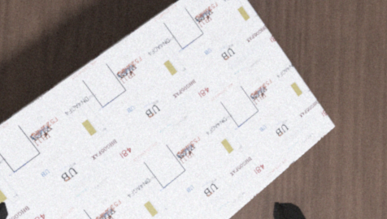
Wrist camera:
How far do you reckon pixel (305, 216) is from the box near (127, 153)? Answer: 0.144 m
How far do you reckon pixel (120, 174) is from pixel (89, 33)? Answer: 0.094 m
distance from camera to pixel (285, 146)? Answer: 0.247 m
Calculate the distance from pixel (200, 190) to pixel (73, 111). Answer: 0.085 m
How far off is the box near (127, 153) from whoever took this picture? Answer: 0.220 m
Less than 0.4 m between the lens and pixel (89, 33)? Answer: yes
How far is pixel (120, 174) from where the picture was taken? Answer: 0.219 m
